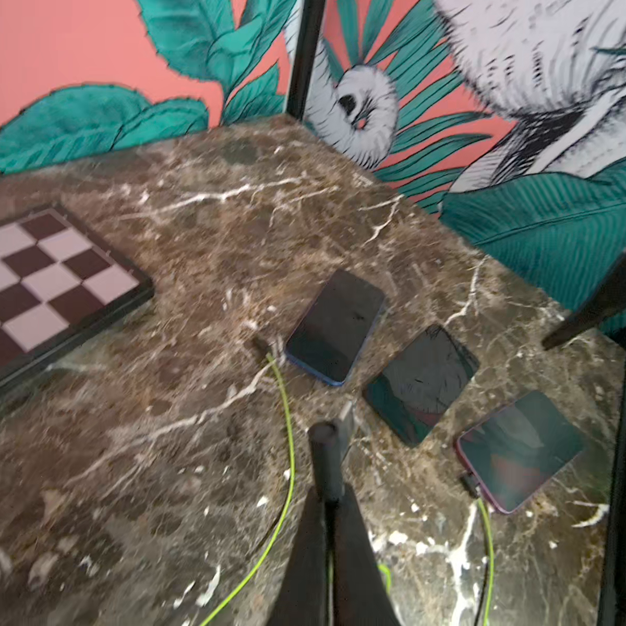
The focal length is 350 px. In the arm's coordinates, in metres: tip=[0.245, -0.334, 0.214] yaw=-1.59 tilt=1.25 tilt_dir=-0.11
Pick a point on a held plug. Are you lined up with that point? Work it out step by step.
Held plug: at (324, 450)
Where the gripper would land if lowered straight down: (250, 599)
Gap right in the picture: about -0.008 m, after correcting for the viewing angle (in raw pixels, the point is right of the landing spot)
Gap up in the picture: about 0.004 m
Picture right, in the arm's axes = (cos(yaw), sin(yaw)) = (cos(-1.59), sin(-1.59)) = (-0.019, -1.000)
Picture up, in the arm's axes = (-sin(yaw), cos(yaw)) = (1.000, -0.019)
Move = gap right * picture right + gap up * picture up = -0.008 * (-0.019, -1.000) + 0.004 * (1.000, -0.019) = (0.004, 0.008) m
New position = tip + move = (0.245, -0.334) + (0.004, 0.008) = (0.249, -0.326) m
Distance to move = sqrt(0.004^2 + 0.008^2) = 0.009 m
Lined up (within 0.02 m)? 0.009 < 0.02, so yes
